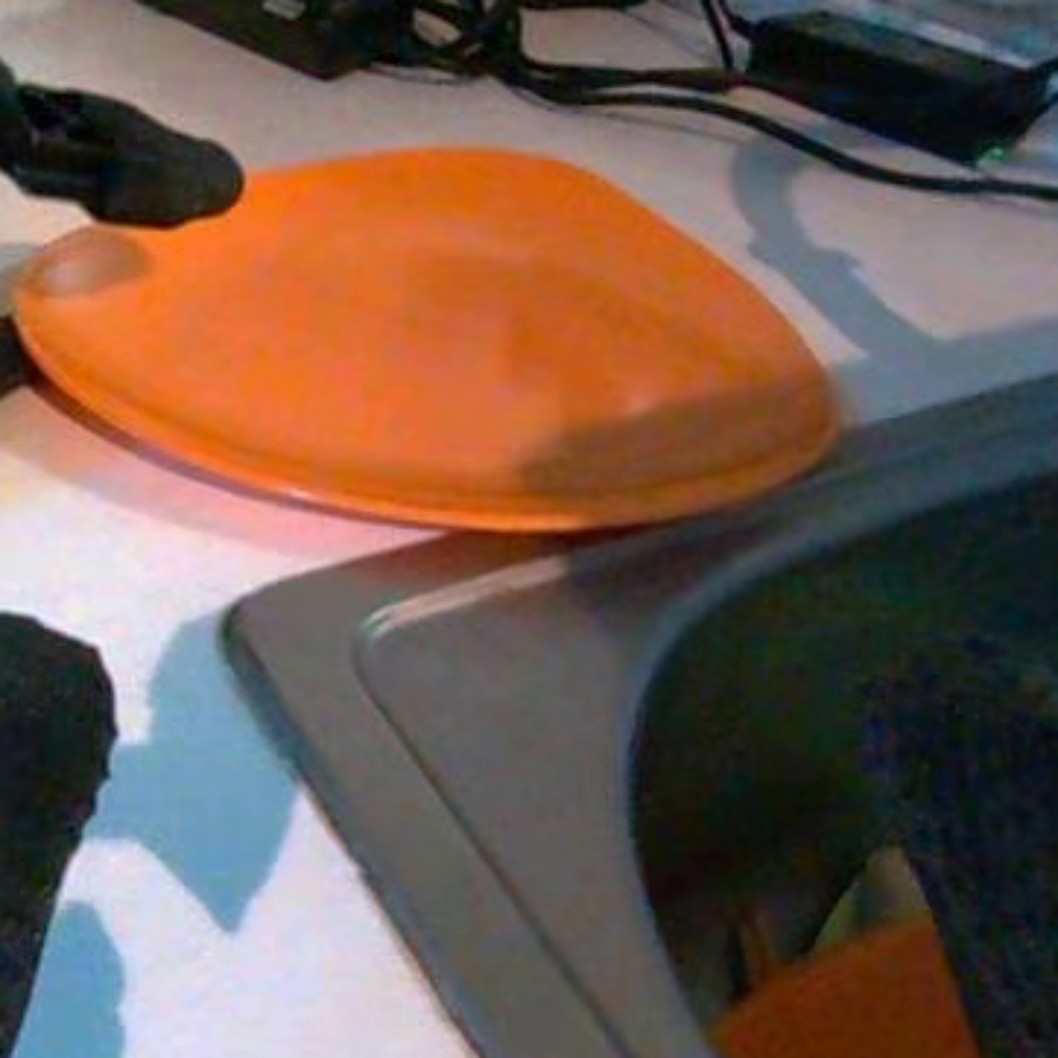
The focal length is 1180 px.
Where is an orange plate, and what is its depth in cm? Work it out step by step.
Location: (454, 334)
Opposite edges: (15, 303), (819, 365)
Span in the image = sqrt((819 - 15)^2 + (365 - 303)^2) = 806 px
Physical span ≈ 23.3 cm
Distance = focal length * physical span / span in the image = 1180 * 23.3 / 806 = 34.1 cm
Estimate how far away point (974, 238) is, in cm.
45.0
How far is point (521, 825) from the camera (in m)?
0.221
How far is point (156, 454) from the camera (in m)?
0.308
